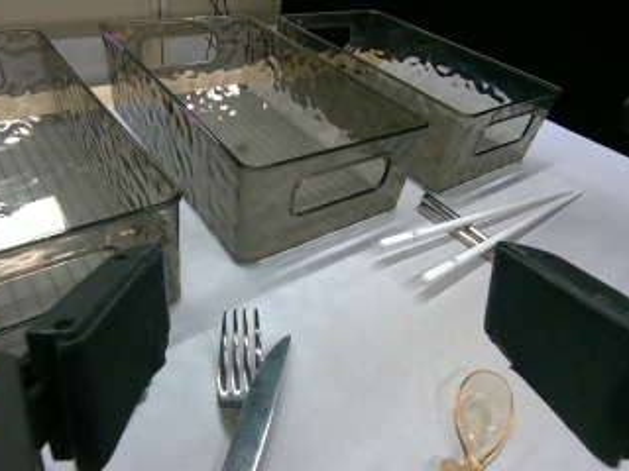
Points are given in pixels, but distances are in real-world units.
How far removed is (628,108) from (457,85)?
0.739ft

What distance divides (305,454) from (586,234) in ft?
1.023

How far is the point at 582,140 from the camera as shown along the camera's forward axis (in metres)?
0.528

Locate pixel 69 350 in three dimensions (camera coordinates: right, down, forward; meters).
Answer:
(-0.035, 0.016, 0.059)

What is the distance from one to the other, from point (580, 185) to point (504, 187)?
0.094 metres

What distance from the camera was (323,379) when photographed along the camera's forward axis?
8.87 inches

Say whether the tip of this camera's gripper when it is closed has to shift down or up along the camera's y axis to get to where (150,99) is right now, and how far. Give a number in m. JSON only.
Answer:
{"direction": "up", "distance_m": 0.110}

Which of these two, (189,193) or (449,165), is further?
(449,165)

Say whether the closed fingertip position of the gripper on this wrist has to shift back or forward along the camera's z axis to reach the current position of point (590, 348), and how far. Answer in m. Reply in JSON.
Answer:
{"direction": "back", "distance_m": 0.042}

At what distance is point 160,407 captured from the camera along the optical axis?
0.199m

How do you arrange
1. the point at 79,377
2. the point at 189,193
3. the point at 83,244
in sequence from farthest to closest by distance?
the point at 189,193, the point at 83,244, the point at 79,377

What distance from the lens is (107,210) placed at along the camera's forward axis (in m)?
0.291

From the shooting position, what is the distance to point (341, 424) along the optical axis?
0.685ft

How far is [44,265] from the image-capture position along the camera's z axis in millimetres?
172

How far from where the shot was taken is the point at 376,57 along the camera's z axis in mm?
569

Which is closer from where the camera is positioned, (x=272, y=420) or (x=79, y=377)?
(x=79, y=377)

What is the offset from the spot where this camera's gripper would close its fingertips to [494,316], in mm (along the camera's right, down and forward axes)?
(35, 10, -19)

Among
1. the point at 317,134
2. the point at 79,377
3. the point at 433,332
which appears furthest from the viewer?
the point at 317,134

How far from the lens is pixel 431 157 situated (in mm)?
368

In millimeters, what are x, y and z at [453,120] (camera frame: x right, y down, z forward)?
(108, -90, 338)

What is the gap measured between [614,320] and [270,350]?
0.187 metres

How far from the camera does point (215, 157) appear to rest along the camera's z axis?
252 mm

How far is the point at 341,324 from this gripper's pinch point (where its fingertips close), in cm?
14.9

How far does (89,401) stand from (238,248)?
20.8cm

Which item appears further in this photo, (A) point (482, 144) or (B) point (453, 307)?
(A) point (482, 144)

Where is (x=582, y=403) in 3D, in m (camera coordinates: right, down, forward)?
(0.045, 0.029, 0.074)
